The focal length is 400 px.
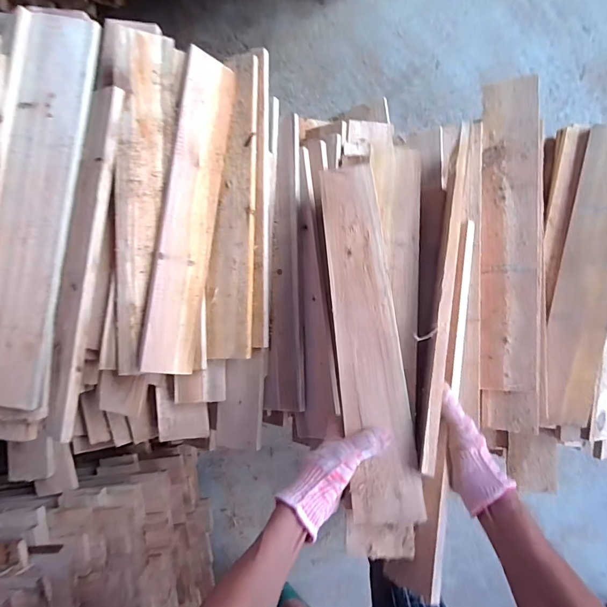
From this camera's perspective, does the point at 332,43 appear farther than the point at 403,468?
Yes

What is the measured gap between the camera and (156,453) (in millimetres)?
909

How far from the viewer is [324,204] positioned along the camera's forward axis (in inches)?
23.22

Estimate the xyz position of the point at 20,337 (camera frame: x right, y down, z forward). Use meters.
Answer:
(-0.357, 0.042, 0.498)

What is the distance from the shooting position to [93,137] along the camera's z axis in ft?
1.805

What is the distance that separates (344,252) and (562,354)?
39.9cm

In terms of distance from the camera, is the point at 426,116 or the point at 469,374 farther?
the point at 426,116

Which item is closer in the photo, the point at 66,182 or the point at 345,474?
the point at 345,474

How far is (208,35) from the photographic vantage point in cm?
108.9

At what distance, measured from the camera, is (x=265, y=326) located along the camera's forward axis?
0.630 metres

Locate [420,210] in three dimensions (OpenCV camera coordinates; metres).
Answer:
(0.178, -0.141, 0.599)

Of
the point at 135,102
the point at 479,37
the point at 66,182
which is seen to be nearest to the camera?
the point at 66,182

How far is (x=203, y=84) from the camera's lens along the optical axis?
0.610 metres

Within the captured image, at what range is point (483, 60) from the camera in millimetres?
1025

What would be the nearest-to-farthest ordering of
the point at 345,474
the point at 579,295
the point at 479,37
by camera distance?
the point at 345,474 < the point at 579,295 < the point at 479,37

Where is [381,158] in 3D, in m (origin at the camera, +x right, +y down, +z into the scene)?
(0.122, -0.228, 0.621)

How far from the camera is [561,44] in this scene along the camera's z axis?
1.005 m

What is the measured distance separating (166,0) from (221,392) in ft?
3.591

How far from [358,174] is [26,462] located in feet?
2.599

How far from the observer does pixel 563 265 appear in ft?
2.109

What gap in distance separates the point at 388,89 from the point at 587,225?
0.643 m

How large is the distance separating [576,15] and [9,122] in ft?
4.166

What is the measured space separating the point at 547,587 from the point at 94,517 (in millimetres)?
663
